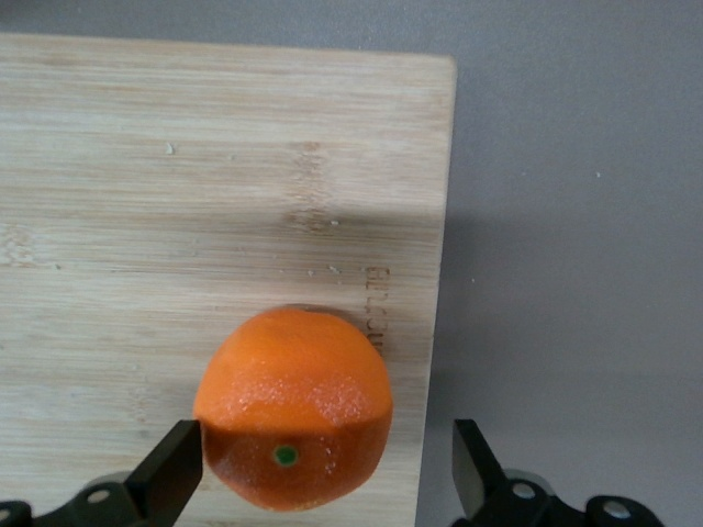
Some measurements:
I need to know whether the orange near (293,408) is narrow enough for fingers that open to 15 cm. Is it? Yep
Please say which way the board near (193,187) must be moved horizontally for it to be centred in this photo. Right
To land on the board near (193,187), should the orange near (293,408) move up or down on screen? Up
